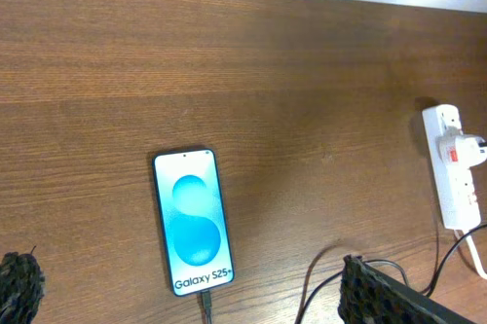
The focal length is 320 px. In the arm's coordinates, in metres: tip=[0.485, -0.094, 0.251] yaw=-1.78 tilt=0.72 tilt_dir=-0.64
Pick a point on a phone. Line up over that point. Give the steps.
Phone: at (195, 236)
Where the gripper would land: (111, 235)
Offset right in the picture ≈ 0.091 m
Offset up in the picture ≈ -0.001 m
Picture right, in the arm's axes = (cos(yaw), sin(yaw)) = (cos(-1.78), sin(-1.78)) = (-0.208, -0.978)
Picture up, in the arm's axes = (-sin(yaw), cos(yaw)) = (0.978, -0.208)
Move = offset right × picture right + offset up × picture up = 0.091 × (-0.208, -0.978) + (-0.001) × (0.978, -0.208) = (-0.020, -0.089) m
New position = tip + move = (0.485, -0.094) + (-0.020, -0.089) = (0.465, -0.183) m
Length of the move = √((-0.020)² + (-0.089)²) = 0.091 m
Already lined up (within 0.02 m)? 0.091 ≥ 0.02, so no
